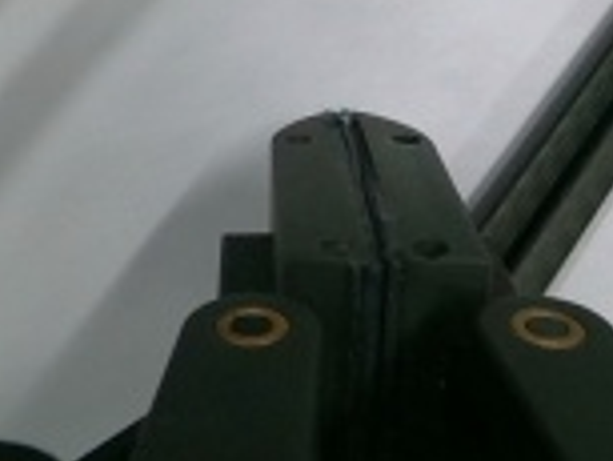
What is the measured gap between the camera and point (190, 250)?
0.111 meters

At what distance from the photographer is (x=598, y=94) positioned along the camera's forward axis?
117 mm

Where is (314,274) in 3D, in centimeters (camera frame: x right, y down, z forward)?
(0.1, 0.3, 7.1)

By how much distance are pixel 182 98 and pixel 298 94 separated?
0.052ft

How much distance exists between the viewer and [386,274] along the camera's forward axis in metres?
0.069

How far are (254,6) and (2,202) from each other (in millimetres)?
43

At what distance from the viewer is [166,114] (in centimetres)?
11.5

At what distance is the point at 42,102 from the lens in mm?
115

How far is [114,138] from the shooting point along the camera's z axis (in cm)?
11.4

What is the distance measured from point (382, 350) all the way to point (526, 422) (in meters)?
0.015

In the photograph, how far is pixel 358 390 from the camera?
7.2 centimetres

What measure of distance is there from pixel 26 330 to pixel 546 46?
79mm

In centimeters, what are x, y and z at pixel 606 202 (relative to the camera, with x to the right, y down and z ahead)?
(3.9, -0.4, 11.5)

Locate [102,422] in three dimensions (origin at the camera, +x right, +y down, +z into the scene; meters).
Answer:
(-0.025, 0.023, 0.106)

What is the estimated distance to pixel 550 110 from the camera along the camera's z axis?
118 millimetres

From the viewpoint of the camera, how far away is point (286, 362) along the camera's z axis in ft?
0.204
